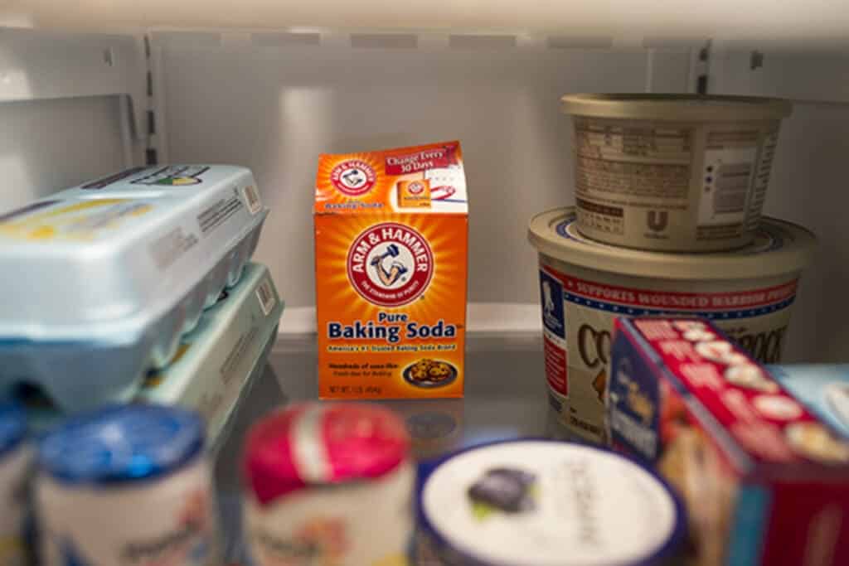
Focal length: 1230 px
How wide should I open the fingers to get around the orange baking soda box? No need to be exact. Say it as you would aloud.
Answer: eight centimetres
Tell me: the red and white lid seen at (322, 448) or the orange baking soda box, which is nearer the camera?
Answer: the red and white lid
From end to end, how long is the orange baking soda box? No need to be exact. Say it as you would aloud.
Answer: thirteen centimetres
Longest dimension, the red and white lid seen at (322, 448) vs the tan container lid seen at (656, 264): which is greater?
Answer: the tan container lid
